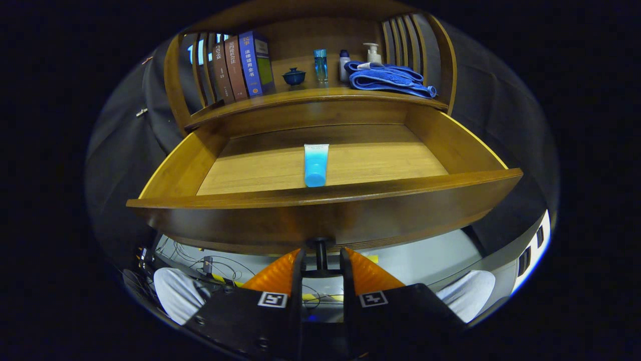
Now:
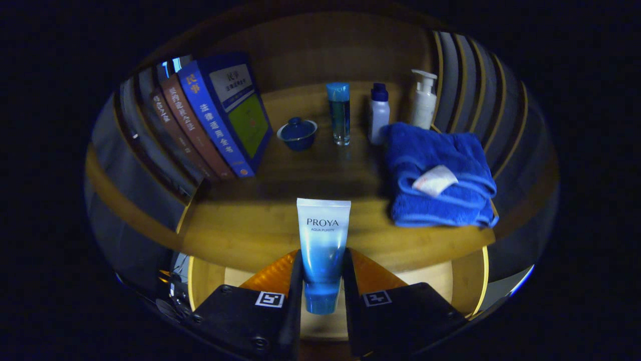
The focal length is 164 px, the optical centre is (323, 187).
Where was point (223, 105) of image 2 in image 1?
[256, 53]
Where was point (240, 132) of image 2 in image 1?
[260, 70]
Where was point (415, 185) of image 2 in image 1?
[357, 67]
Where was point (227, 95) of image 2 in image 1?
[259, 51]
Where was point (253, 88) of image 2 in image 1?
[268, 56]
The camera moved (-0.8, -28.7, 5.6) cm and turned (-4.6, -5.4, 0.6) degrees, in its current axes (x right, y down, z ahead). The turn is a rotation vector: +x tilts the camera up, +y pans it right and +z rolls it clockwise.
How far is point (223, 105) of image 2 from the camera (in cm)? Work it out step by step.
Match in image 1: (256, 53)
Lens distortion: too large to triangulate
Estimated depth ≈ 18.5 cm
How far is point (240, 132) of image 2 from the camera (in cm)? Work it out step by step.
Match in image 1: (260, 70)
Lens distortion: too large to triangulate
Estimated depth ≈ 24.1 cm
